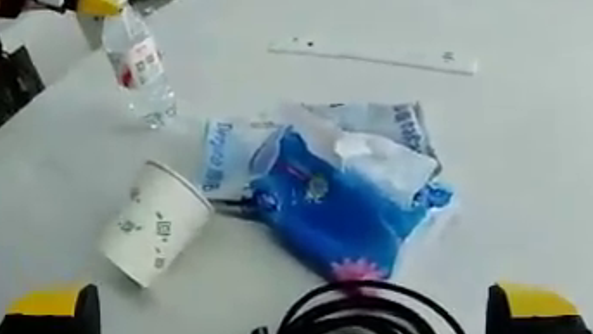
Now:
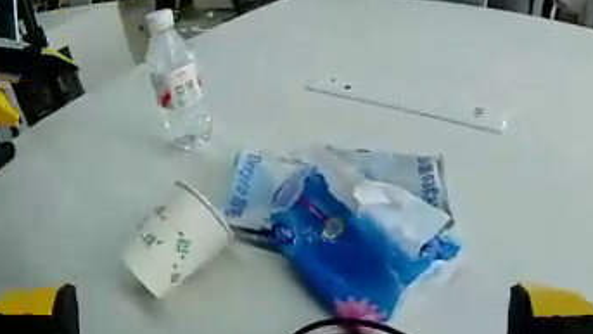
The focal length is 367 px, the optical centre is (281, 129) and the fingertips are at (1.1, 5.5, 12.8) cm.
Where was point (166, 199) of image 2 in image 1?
[138, 182]
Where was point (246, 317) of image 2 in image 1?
[240, 294]
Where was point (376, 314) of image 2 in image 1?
[376, 272]
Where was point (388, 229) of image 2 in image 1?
[375, 181]
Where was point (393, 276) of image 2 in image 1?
[388, 230]
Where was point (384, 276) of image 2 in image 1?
[379, 230]
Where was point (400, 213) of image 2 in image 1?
[385, 164]
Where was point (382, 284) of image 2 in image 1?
[378, 240]
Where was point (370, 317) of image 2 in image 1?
[371, 276]
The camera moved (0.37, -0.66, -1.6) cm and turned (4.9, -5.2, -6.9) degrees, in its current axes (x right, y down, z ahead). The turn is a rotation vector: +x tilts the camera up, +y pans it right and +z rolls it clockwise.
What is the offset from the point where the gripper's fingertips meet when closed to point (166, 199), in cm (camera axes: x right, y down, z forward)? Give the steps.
In image 1: (138, 182)
Lens distortion: small
With the camera's turn undone = (138, 182) rotated by (-4.9, 5.2, 6.9) degrees = (166, 197)
Parallax in y = 197 - 199 = -2 px, too small to triangulate
Estimated depth ~ 29.7 cm
Right of the camera ~ -9.8 cm
Down from the camera ~ 6.0 cm
From the fingertips = (right, down, depth) - fingertips = (-9.8, 6.0, 29.7) - (1.1, 5.5, 12.8) = (-10.9, 0.5, 16.9) cm
If I closed now, would that point be between the fingertips? no
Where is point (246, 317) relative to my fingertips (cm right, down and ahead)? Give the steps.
In image 1: (240, 294)
Lens distortion: too large to triangulate
Estimated depth ~ 26.2 cm
Right of the camera ~ -2.8 cm
Down from the camera ~ 14.9 cm
From the fingertips = (right, down, depth) - fingertips = (-2.8, 14.9, 26.2) - (1.1, 5.5, 12.8) = (-3.9, 9.4, 13.4) cm
If I closed now, would that point be between the fingertips? no
